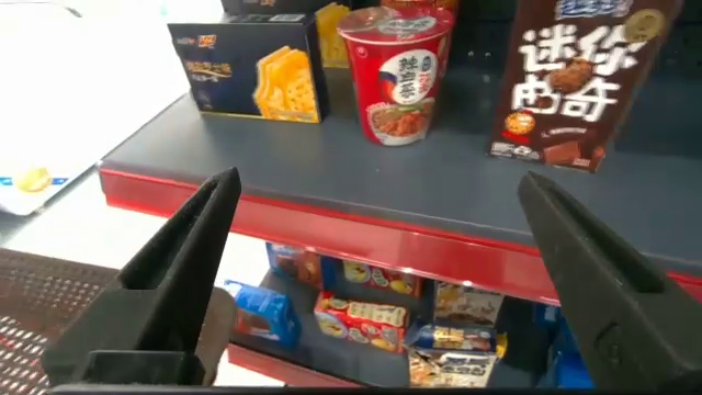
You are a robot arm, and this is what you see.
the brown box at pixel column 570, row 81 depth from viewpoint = 10.2 inches.
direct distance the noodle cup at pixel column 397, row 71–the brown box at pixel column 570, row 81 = 4.9 inches.
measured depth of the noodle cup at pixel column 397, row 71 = 11.3 inches.
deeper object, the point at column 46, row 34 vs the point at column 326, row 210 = The point at column 46, row 34.
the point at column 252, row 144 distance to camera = 14.7 inches.
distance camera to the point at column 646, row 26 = 8.8 inches.
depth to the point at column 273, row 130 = 15.3 inches.
